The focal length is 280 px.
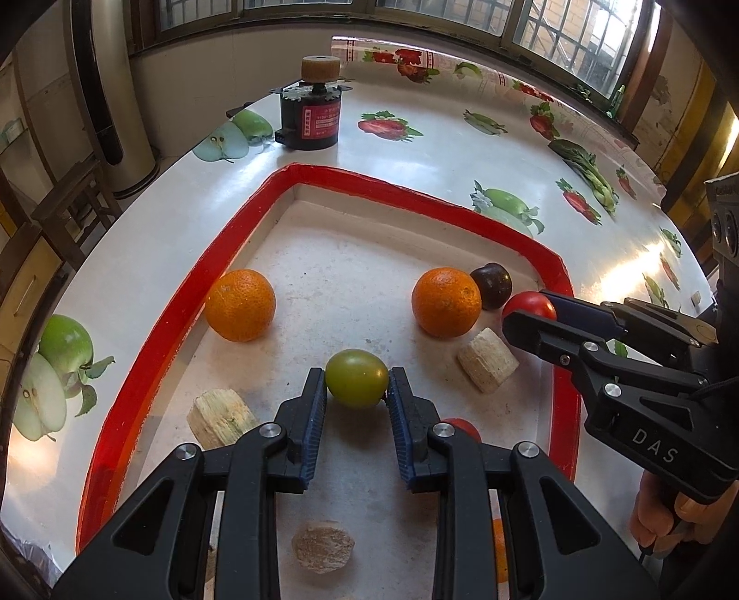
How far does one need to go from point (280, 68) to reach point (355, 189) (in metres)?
1.338

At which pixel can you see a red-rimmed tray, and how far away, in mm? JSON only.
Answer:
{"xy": [194, 296], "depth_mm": 126}

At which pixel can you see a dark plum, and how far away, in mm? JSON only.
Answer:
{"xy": [492, 285], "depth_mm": 148}

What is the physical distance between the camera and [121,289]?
5.37 inches

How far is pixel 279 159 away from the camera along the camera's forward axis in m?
0.230

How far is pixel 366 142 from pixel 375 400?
25.3cm

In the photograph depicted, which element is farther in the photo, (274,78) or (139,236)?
(274,78)

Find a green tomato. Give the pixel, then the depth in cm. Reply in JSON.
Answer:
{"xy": [357, 383], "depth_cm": 11.1}

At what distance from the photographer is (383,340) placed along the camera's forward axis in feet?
0.479

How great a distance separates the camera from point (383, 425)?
0.405ft

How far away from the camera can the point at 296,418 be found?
8.5cm

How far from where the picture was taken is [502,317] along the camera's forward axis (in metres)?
0.139

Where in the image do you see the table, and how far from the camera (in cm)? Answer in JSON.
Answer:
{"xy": [439, 153], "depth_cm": 26.6}

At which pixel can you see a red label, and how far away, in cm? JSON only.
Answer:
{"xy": [310, 123], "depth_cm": 21.7}

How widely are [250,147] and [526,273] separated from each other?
0.860ft

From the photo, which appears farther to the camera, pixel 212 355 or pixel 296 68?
pixel 296 68

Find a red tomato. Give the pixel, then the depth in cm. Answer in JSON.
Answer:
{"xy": [531, 303], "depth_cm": 12.8}

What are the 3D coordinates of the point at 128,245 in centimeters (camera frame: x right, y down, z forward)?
(-15.4, -3.9, 14.6)

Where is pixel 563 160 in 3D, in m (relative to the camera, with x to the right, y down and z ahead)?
(0.360, -0.246, 0.346)

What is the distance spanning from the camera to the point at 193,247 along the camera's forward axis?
0.545ft

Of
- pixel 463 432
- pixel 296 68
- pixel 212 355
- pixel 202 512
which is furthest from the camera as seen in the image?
pixel 296 68

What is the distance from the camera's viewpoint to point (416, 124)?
0.989 feet

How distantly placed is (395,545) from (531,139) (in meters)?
0.559
